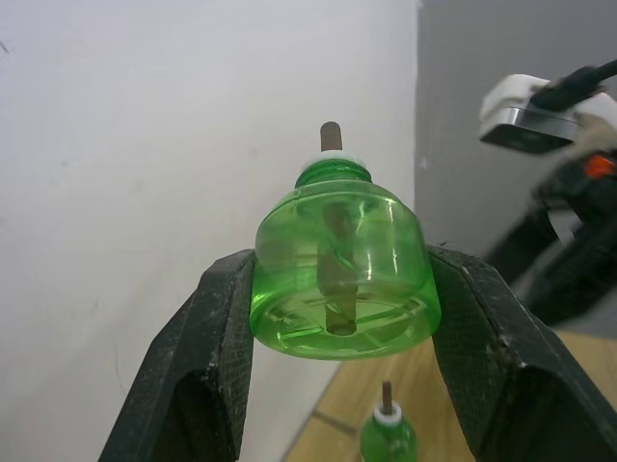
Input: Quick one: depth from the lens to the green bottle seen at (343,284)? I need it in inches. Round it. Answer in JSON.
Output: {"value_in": 3}
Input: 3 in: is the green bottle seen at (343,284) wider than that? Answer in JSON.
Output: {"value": false}
